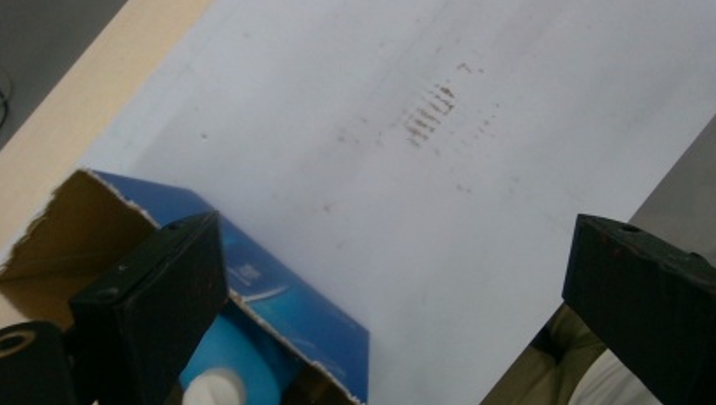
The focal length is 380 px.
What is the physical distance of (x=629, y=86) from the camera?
0.444 meters

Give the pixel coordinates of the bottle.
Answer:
[239, 374]

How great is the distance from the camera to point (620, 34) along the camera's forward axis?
0.447 meters

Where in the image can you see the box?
[292,314]

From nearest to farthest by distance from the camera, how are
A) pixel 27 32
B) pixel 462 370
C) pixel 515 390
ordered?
pixel 462 370
pixel 515 390
pixel 27 32

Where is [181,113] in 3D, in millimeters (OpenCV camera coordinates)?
(-208, -106, 447)

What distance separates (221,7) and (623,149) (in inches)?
19.79

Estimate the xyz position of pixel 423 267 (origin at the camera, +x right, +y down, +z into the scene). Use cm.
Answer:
(7.5, 7.4, 43.7)

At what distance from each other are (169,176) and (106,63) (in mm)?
181

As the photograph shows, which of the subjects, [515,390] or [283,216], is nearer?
[283,216]

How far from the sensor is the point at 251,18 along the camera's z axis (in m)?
0.451

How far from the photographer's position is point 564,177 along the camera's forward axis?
440mm

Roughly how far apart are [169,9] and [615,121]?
0.559m

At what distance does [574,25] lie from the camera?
448 mm

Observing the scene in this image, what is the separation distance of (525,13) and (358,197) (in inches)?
11.60

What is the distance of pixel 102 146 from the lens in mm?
442

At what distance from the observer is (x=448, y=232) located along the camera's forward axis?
438 millimetres

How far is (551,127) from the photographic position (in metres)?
0.443

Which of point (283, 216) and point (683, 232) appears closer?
point (283, 216)
